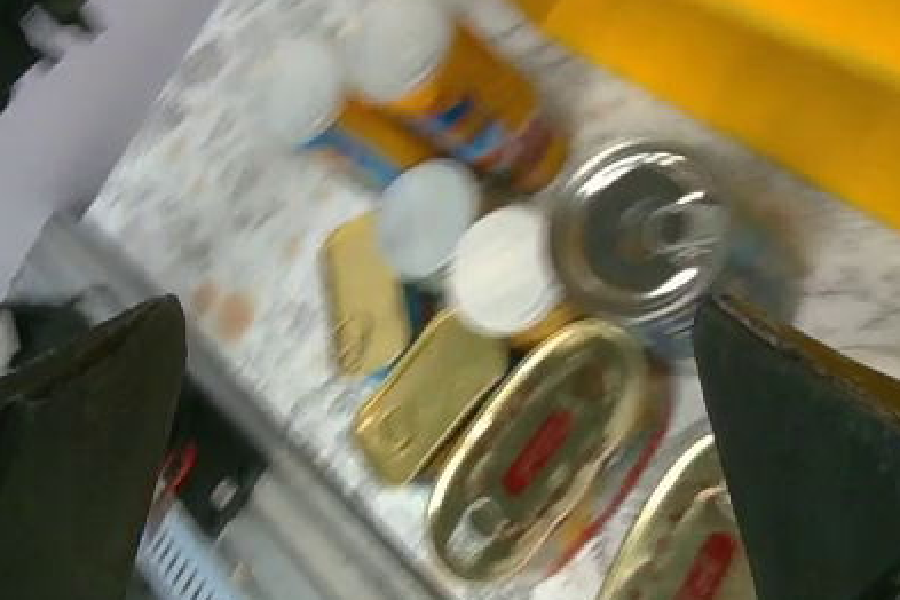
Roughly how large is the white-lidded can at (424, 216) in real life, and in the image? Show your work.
Actual size ≈ 7.0 cm
Edges: (396, 273), (453, 160)
Apparent size = sqrt((453 - 396)^2 + (273 - 160)^2) = 127 px
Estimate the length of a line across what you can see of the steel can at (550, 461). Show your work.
Actual size ≈ 7.9 cm
Edges: (486, 408), (611, 512)
Apparent size = sqrt((611 - 486)^2 + (512 - 408)^2) = 163 px
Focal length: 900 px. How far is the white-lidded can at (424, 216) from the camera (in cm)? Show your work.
Depth = focal length * actual size / apparent size = 900 * 7.0 / 127 = 49.6 cm
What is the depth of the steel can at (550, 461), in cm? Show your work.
Depth = focal length * actual size / apparent size = 900 * 7.9 / 163 = 43.6 cm
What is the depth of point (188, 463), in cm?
61.8
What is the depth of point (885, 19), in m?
0.27
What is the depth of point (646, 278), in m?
0.37
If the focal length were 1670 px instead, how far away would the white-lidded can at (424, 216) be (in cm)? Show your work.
Depth = focal length * actual size / apparent size = 1670 * 7.0 / 127 = 92.0 cm
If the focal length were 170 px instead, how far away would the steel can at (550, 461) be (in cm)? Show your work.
Depth = focal length * actual size / apparent size = 170 * 7.9 / 163 = 8.2 cm
